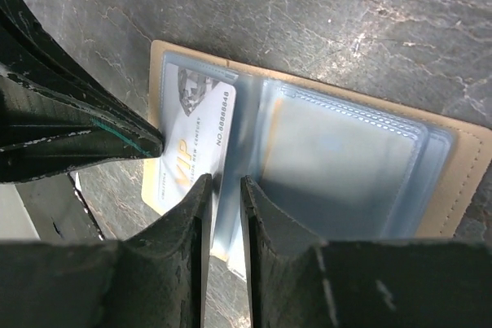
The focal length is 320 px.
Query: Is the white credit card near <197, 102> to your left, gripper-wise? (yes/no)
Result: Yes.
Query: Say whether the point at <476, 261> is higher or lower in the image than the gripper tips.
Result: In the image, the point at <476, 261> appears lower than the gripper tips.
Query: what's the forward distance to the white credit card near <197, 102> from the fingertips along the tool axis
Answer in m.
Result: Something like 0.033 m.
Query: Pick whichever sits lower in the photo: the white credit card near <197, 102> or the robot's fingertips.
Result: In the photo, the robot's fingertips appear lower than the white credit card near <197, 102>.
